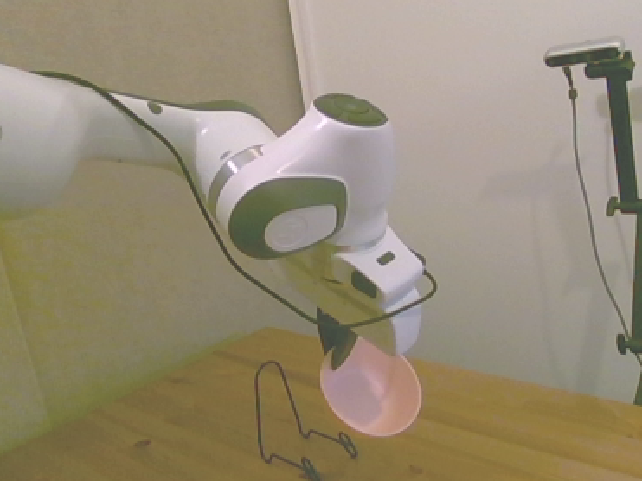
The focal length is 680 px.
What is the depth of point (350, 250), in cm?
66.8
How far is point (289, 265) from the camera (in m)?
0.776
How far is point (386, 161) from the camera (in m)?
0.626
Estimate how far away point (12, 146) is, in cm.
43.0
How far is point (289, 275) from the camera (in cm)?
78.5
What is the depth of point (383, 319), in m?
0.701
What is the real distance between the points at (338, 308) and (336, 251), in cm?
10.1
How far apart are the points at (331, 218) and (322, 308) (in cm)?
19.9
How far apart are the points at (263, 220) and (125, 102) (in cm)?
15.6
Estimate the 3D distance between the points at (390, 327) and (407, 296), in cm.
3.6
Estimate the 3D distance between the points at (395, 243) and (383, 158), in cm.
11.1
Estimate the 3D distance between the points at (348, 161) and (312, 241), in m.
0.078
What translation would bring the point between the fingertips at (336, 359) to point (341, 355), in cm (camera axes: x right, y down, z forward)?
0.7, -0.7, -1.8
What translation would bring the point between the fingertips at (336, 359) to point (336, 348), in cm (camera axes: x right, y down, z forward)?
0.2, -1.7, -3.2
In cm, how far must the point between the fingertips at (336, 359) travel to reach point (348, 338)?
5.2
